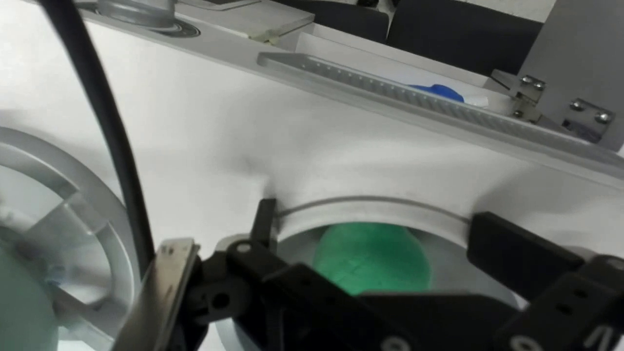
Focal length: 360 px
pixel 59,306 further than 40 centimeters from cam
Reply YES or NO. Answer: NO.
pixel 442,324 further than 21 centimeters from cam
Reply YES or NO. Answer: NO.
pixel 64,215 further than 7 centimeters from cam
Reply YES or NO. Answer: YES.
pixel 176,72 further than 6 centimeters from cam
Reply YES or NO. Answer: YES.
